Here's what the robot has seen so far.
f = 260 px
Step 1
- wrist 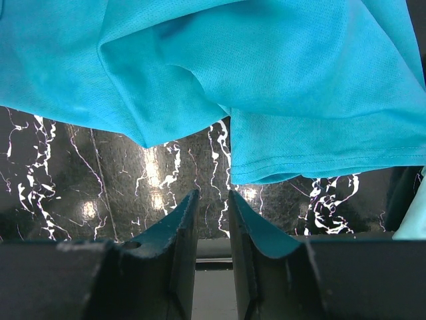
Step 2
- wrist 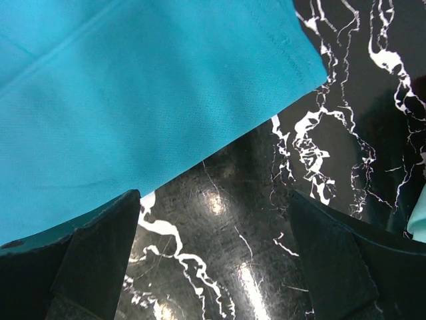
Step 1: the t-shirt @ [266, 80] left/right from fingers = 0.038 m right.
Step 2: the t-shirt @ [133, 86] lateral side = Left.
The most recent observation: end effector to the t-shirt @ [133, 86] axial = 0.068 m.
